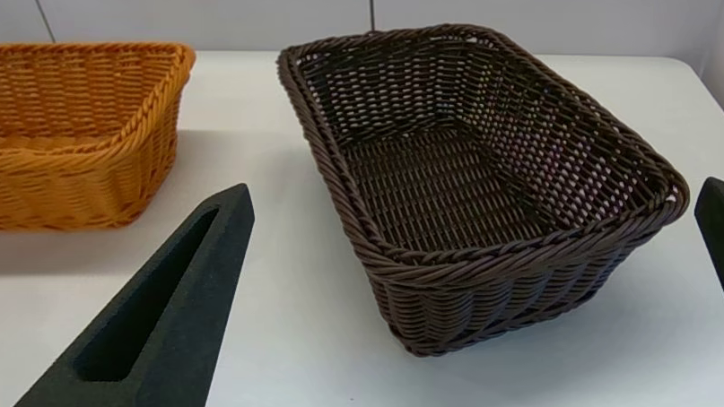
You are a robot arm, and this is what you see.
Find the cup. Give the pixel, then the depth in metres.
This photo doesn't show any cup.

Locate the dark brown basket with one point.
(491, 274)

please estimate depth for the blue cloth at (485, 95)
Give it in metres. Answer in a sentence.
I can't tell, because I don't see any blue cloth.

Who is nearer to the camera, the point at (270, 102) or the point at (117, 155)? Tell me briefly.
the point at (117, 155)

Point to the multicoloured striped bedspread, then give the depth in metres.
I can't spot any multicoloured striped bedspread.

